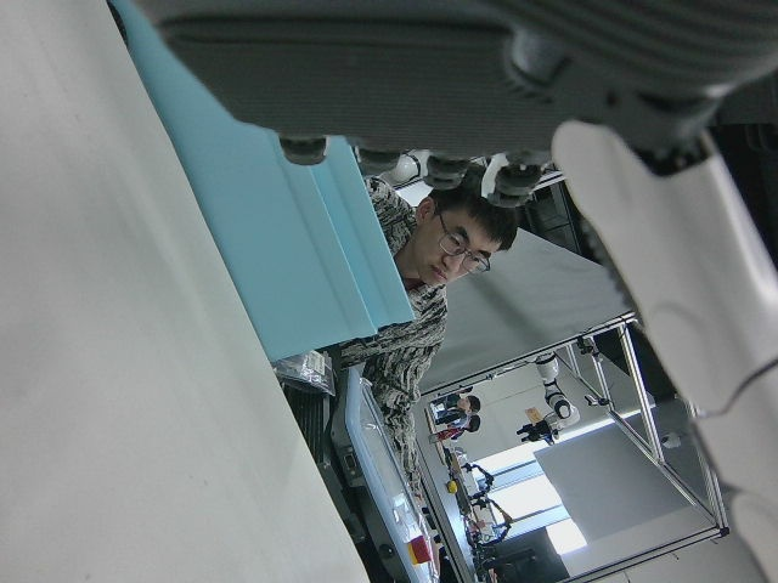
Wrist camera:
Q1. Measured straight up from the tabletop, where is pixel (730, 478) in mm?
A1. Relative to the tabletop, the height of pixel (730, 478) is 163 mm.

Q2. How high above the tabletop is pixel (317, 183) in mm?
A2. Measured up from the tabletop, pixel (317, 183) is at 86 mm.

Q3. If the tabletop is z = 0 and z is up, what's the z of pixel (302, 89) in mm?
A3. Pixel (302, 89) is 124 mm above the tabletop.

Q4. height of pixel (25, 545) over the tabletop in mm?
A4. Pixel (25, 545) is 0 mm above the tabletop.

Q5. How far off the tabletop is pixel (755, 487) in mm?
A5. Relative to the tabletop, the height of pixel (755, 487) is 164 mm.

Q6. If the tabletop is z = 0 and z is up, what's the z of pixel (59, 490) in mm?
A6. Pixel (59, 490) is 0 mm above the tabletop.

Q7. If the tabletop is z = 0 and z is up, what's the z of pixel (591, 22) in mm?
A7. Pixel (591, 22) is 156 mm above the tabletop.

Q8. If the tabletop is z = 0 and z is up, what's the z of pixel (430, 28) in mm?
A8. Pixel (430, 28) is 142 mm above the tabletop.

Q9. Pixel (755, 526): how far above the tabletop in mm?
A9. Pixel (755, 526) is 164 mm above the tabletop.

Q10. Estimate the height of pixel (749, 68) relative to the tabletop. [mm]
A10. Pixel (749, 68) is 172 mm above the tabletop.

